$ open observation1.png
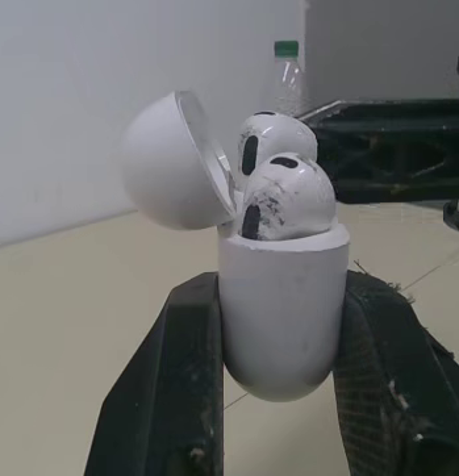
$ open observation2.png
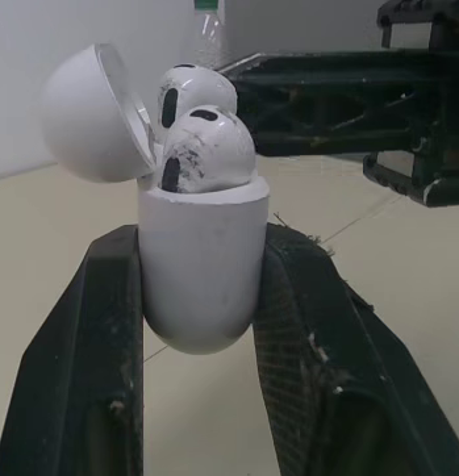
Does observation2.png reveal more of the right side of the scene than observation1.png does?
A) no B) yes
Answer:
B
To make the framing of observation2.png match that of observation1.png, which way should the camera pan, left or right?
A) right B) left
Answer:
B
